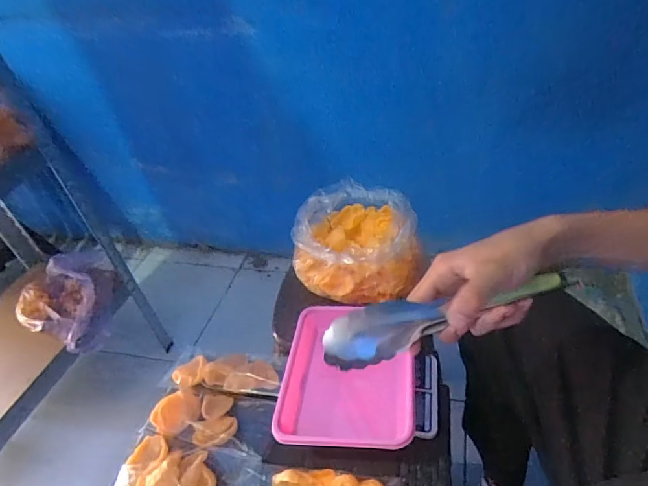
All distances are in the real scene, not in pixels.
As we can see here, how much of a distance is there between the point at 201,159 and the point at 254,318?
581 mm

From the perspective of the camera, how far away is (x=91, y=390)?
4.248 ft

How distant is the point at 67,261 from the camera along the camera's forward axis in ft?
4.000

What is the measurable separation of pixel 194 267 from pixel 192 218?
193 millimetres

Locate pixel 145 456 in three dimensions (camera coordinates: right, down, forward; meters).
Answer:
(-0.241, 0.291, 0.613)

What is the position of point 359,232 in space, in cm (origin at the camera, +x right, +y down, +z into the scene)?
(6.8, -2.0, 82.0)

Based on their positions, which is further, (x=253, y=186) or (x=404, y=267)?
(x=253, y=186)

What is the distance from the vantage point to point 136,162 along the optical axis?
1.594 meters

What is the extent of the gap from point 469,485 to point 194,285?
1.218 m

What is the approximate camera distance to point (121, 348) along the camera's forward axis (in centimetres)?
132.8

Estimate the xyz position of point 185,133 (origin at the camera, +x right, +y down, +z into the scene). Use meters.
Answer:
(-0.446, -0.356, 1.451)

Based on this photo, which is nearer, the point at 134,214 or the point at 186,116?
the point at 186,116

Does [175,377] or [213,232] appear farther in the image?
[213,232]

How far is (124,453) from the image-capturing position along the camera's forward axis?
1170 millimetres

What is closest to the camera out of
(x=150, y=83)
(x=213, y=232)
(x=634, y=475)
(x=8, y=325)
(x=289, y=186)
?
(x=634, y=475)

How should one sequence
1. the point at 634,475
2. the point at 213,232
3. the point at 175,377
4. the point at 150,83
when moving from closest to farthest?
the point at 634,475
the point at 175,377
the point at 150,83
the point at 213,232

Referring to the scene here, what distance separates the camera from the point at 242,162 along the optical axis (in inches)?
53.14

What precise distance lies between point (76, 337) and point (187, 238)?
2.690 ft

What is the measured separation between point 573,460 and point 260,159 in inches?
43.09

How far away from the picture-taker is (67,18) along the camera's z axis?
3.808 feet

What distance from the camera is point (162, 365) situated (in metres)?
1.360

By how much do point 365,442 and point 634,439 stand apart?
29.3 centimetres

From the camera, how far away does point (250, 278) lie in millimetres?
1555
